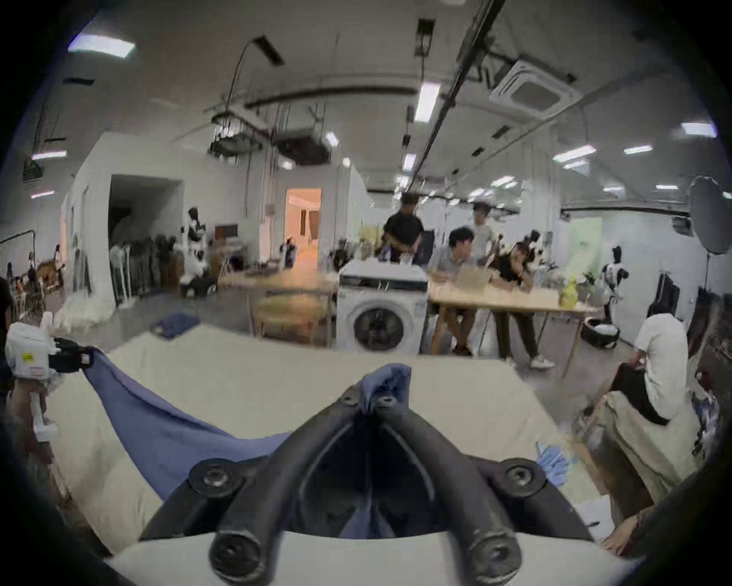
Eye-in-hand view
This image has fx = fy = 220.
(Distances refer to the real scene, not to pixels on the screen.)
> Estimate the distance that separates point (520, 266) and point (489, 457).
~7 feet
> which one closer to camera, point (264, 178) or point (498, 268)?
Point (498, 268)
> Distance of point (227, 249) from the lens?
~14 feet
